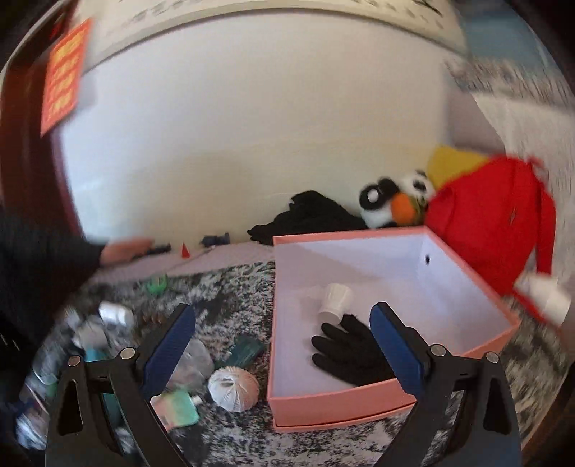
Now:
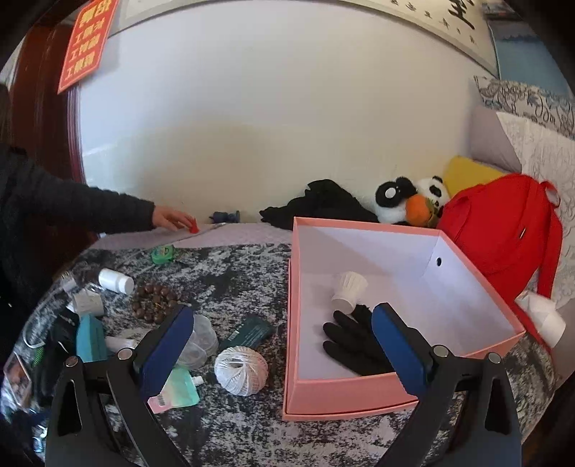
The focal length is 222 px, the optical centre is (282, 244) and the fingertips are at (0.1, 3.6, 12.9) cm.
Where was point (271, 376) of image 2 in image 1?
[264, 391]
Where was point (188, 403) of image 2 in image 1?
[190, 422]
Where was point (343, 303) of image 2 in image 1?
[329, 315]
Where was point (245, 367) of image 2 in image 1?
[236, 386]
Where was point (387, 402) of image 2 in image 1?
[381, 409]
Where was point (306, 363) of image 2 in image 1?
[296, 377]
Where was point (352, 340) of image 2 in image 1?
[341, 350]
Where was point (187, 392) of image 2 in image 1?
[188, 412]
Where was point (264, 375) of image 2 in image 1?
[255, 392]
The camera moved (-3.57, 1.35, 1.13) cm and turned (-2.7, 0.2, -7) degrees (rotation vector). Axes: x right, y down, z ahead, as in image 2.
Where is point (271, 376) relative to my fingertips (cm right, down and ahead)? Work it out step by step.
Same point in image 1: (264, 391)
Lens distortion: too large to triangulate
Depth by eye ≈ 25.4 cm
Right of the camera ≈ -1.5 cm
Down from the camera ≈ 17.4 cm
Offset = (right, down, depth) − fingertips = (-1.5, 17.4, 25.4) − (0.1, 3.6, 12.9) = (-1.6, 13.8, 12.5) cm
If I closed now, would that point be between the fingertips? no
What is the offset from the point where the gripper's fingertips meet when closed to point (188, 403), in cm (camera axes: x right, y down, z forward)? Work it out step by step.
Same point in image 1: (190, 422)
Lens distortion: too large to triangulate
Depth by eye ≈ 20.0 cm
Right of the camera ≈ -11.5 cm
Down from the camera ≈ 19.6 cm
Offset = (right, down, depth) − fingertips = (-11.5, 19.6, 20.0) − (0.1, 3.6, 12.9) = (-11.6, 16.0, 7.1) cm
If I closed now, would that point be between the fingertips? no
